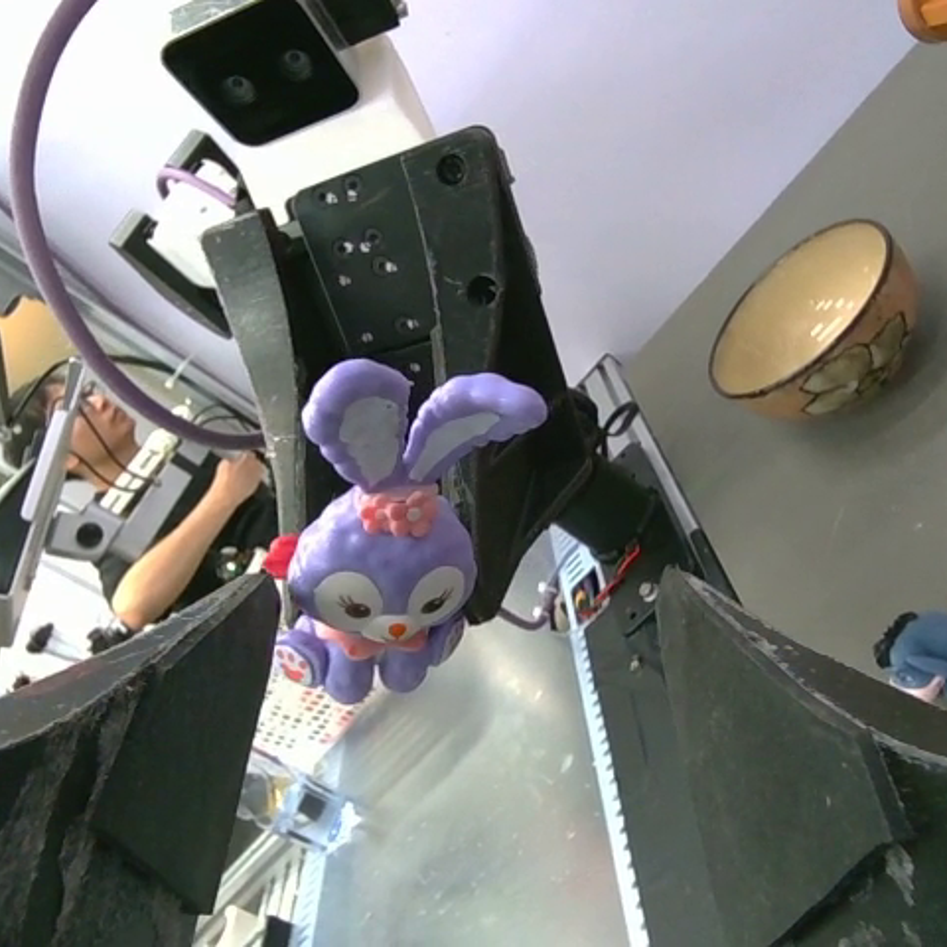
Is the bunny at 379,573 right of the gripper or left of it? left
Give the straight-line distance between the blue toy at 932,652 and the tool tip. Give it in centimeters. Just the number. 24.6
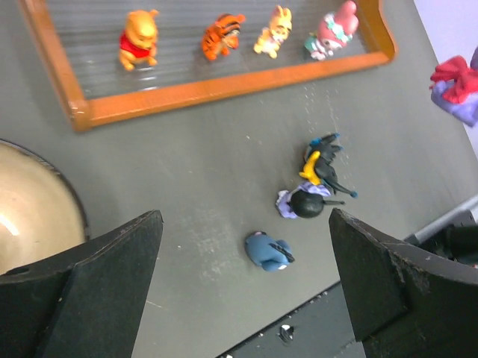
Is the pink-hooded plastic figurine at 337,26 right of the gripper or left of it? right
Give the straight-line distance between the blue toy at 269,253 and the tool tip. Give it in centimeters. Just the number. 13.4
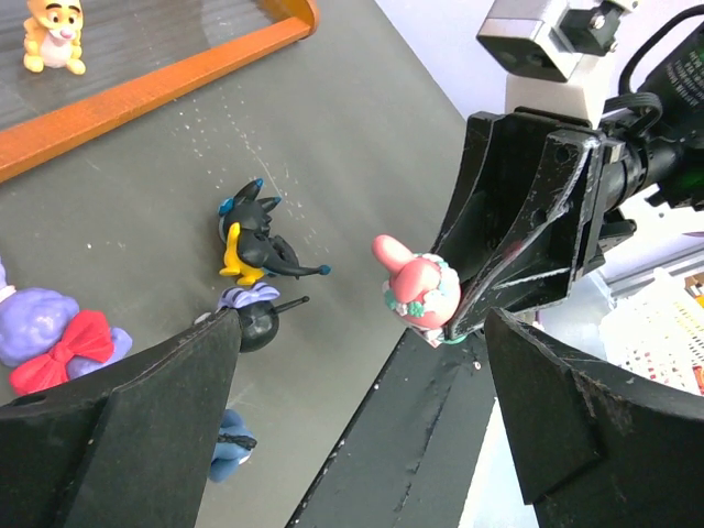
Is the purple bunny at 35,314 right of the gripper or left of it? left
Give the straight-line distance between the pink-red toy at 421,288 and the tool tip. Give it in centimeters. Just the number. 7.6
